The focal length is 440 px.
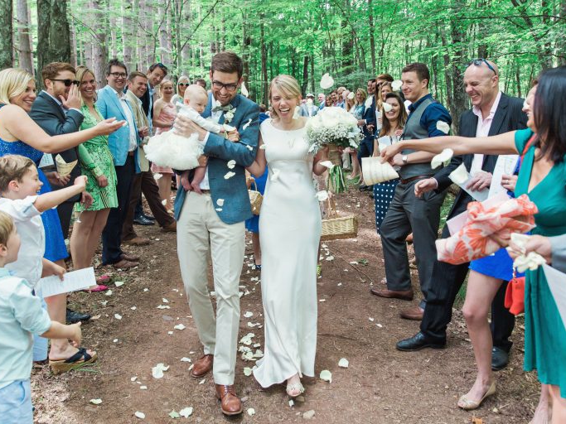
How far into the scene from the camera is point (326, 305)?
16.6ft

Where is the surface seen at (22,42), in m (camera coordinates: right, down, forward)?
(-6.02, -3.92, 10.05)

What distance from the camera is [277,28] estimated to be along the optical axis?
17.0 metres

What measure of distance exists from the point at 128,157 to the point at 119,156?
0.89 feet

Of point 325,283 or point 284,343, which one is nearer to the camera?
point 284,343

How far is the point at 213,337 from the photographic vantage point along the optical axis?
12.1 ft

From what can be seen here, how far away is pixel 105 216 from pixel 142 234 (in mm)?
2249

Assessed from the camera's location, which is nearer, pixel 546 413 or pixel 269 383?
pixel 546 413

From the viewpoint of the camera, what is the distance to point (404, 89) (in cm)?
469

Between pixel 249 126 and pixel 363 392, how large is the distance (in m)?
2.27

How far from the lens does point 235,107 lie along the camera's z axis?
136 inches

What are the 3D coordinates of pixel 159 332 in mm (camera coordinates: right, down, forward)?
(-1245, 1215, 4420)

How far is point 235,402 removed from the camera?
3.19 m

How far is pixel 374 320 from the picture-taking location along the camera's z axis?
4.72 meters

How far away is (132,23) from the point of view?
11.2m

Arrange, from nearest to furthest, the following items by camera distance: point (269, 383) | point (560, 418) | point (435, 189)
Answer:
point (560, 418), point (269, 383), point (435, 189)

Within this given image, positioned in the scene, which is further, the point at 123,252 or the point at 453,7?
the point at 453,7

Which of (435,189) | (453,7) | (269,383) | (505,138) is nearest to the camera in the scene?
(505,138)

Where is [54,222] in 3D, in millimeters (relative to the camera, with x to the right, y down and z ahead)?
(-1830, 83, 3485)

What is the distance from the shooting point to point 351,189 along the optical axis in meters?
11.3

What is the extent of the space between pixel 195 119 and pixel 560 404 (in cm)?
271

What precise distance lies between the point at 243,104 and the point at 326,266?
3331 mm

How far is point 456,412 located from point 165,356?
8.00 ft
